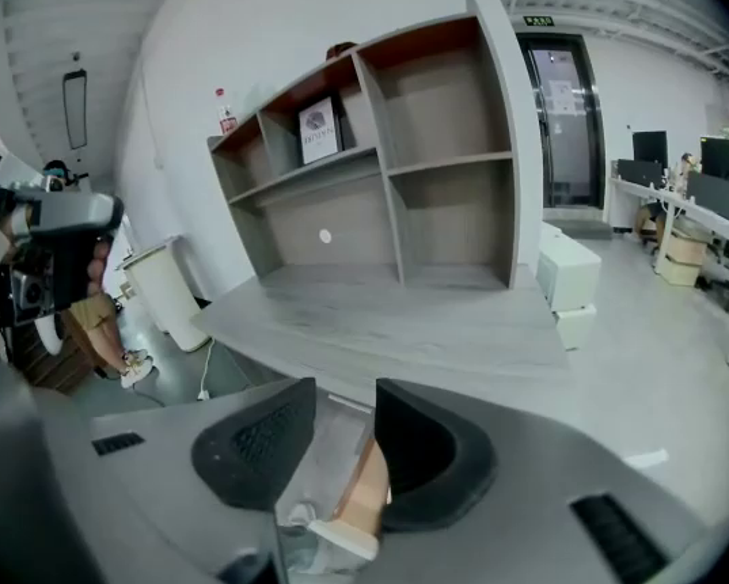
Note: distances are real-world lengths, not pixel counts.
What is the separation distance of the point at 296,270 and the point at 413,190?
0.53 m

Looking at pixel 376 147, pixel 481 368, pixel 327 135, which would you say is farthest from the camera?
pixel 327 135

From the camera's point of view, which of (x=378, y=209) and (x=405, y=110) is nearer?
(x=405, y=110)

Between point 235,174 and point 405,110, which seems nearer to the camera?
point 405,110

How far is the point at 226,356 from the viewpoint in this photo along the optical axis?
1.10m

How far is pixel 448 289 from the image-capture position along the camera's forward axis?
469 millimetres

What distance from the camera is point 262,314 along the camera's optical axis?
1.786 ft

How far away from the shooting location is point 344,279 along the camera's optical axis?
63.1 centimetres

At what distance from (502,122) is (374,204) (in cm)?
38.5

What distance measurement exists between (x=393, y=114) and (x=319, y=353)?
23.11 inches

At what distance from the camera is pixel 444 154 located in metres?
0.43

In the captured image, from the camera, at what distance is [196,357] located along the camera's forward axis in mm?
1114

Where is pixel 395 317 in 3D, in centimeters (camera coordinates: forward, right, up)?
(42.4, 6.5, -5.2)

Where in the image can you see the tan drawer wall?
[368, 482]

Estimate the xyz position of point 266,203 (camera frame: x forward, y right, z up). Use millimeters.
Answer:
(730, -393, 362)

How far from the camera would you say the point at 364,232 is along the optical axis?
643mm

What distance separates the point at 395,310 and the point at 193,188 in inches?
53.23

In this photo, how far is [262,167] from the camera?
2.107 ft
